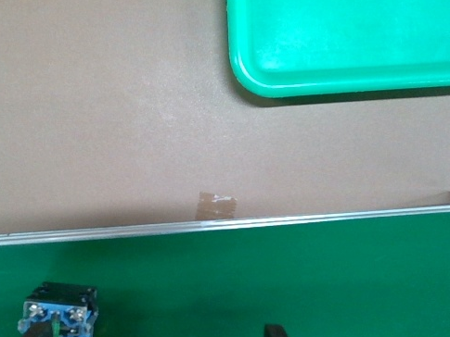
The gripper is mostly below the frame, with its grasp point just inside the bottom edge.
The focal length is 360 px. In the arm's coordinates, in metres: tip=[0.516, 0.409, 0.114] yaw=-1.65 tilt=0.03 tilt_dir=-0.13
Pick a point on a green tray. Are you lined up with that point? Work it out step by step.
Green tray: pixel (317, 35)
Going straight down, the gripper lands at: (166, 296)
Offset right in the image ≈ 0.114 m
Offset up in the image ≈ 0.175 m
Image right, in the arm's axes = (cos(yaw), sin(yaw)) = (cos(-1.65), sin(-1.65)) = (-0.079, -0.997)
Image up, in the arm's axes = (-sin(yaw), cos(yaw)) = (0.997, -0.079)
Move = offset right × image right + offset up × image up = 0.114 × (-0.079, -0.997) + 0.175 × (0.997, -0.079) = (0.165, -0.127) m
Goal = tip + move = (0.516, 0.409) + (0.165, -0.127) = (0.681, 0.282) m
Distance to move = √(0.165² + (-0.127)²) = 0.208 m
Lined up (within 0.02 m)? 0.208 ≥ 0.02, so no
